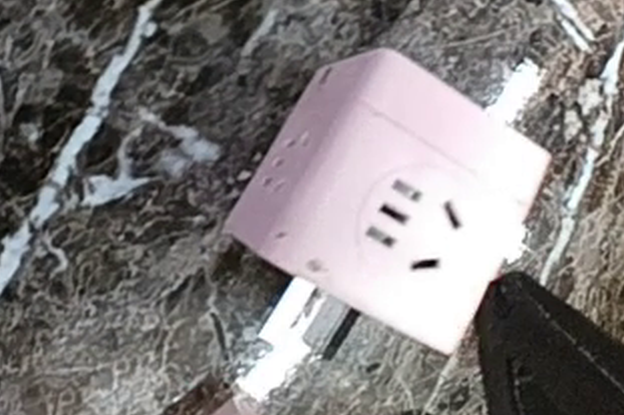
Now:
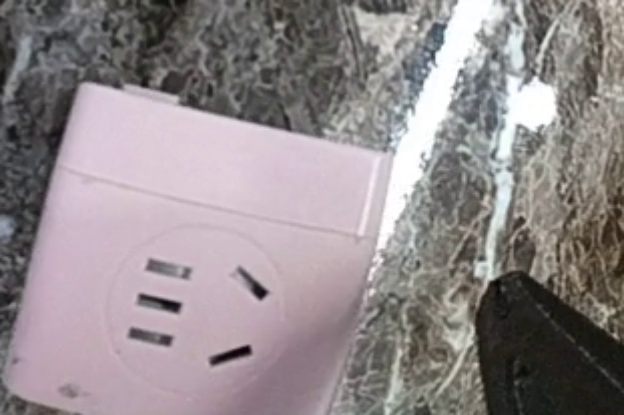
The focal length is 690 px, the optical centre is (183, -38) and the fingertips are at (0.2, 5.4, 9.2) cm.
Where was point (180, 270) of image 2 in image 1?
[411, 193]
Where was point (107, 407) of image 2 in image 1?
[336, 283]
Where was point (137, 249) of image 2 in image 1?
[393, 170]
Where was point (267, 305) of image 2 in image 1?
[457, 235]
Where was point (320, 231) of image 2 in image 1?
[502, 193]
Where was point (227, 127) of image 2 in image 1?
[470, 105]
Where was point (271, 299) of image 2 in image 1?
[461, 231]
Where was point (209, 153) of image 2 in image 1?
[453, 119]
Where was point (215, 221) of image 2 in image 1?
[444, 166]
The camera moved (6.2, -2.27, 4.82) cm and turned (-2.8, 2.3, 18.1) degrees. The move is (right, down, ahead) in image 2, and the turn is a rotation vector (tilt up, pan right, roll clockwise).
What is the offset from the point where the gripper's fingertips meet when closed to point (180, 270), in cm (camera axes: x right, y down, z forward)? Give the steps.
In image 1: (411, 193)
Lens distortion: too large to triangulate
Depth by eye ≈ 10.7 cm
Right of the camera ≈ -0.1 cm
Down from the camera ≈ 5.1 cm
Offset = (right, down, depth) − fingertips = (-0.1, 5.1, 10.7) − (0.2, 5.4, 9.2) = (-0.3, -0.3, 1.5) cm
Between the fingers? maybe
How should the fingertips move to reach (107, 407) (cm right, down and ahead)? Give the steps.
In image 1: (336, 283)
Lens distortion: too large to triangulate
Depth by eye ≈ 10.0 cm
Right of the camera ≈ -1.3 cm
Down from the camera ≈ 7.6 cm
Offset = (right, down, depth) − fingertips = (-1.3, 7.6, 10.0) − (0.2, 5.4, 9.2) = (-1.5, 2.2, 0.8) cm
Between the fingers? no
